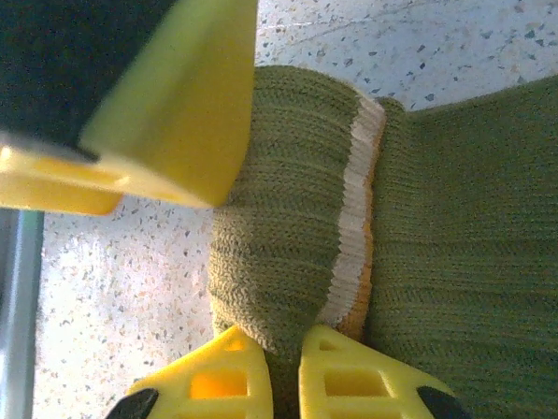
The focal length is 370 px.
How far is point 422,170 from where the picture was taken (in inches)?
4.26

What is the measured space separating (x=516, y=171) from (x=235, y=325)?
0.083 meters

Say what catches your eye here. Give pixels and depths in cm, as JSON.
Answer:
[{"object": "olive green ribbed knit sock", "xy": [290, 246], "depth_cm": 8.3}]

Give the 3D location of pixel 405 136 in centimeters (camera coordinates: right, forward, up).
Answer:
(3.9, 11.2, 2.2)

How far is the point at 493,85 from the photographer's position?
0.109 m

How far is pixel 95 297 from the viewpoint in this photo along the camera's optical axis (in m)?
0.169

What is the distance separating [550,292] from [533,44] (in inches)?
2.86

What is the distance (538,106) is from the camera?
98mm

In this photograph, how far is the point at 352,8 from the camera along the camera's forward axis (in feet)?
0.477

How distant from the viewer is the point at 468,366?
88 millimetres

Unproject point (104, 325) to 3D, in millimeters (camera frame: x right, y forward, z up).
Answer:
(-77, 161, -51)

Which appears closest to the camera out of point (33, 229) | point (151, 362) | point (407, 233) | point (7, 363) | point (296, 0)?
point (407, 233)

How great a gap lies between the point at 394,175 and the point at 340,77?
0.051 m

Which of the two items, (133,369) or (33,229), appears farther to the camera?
(33,229)

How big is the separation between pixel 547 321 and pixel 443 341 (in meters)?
0.024

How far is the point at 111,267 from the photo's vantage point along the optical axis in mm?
170

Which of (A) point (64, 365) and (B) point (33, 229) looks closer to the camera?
(A) point (64, 365)

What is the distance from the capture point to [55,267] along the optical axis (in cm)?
19.2
